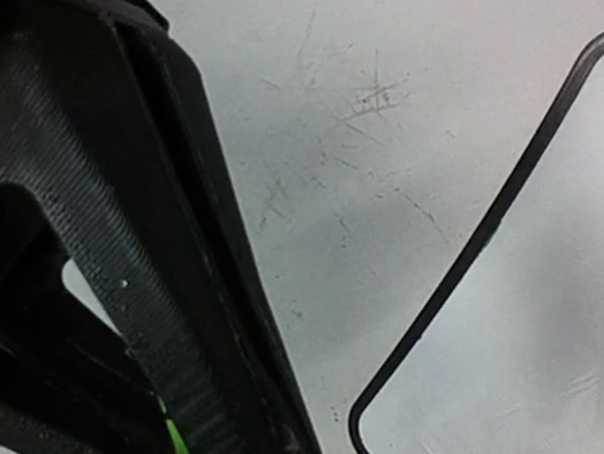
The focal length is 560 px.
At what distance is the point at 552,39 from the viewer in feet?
1.383

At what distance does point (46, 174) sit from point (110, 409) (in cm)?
4.2

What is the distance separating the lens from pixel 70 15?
6.3 cm

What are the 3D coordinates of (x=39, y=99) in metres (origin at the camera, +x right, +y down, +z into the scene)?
(-0.029, -0.015, 0.057)

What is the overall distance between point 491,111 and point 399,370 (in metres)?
0.232

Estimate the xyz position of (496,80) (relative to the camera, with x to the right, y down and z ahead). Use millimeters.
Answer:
(148, -111, 397)

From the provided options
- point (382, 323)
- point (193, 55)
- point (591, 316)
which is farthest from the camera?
point (193, 55)

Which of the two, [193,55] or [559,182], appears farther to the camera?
[193,55]

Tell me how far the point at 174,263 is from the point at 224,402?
19 mm

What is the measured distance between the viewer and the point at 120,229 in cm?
6.3

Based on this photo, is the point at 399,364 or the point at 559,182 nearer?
the point at 559,182

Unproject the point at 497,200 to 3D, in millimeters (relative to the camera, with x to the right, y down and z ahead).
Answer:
(66, -10, 182)

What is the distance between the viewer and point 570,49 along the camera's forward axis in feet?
1.359

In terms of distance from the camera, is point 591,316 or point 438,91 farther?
point 438,91

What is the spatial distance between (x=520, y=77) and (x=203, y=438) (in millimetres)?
401

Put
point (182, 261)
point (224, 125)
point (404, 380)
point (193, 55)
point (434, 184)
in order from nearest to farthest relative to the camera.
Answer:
point (182, 261), point (404, 380), point (434, 184), point (224, 125), point (193, 55)

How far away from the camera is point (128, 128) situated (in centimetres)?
6.6

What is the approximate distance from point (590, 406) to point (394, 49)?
0.324m

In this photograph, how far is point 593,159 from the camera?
0.156 metres

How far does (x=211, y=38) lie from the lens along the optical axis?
1.476 feet

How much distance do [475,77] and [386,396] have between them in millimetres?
269

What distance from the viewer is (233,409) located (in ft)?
0.231

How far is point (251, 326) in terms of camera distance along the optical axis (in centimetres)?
8.1
